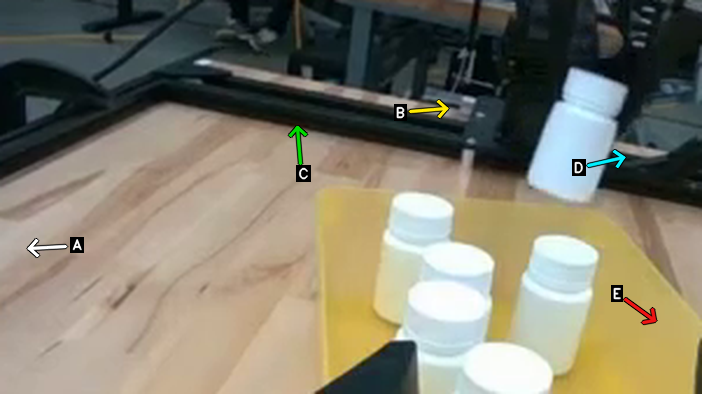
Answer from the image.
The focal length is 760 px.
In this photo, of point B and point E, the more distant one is point B.
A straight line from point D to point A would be 538 mm long.
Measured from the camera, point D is 746 mm away.
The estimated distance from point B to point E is 492 mm.
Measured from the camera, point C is 772 mm away.
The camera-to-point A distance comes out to 484 mm.
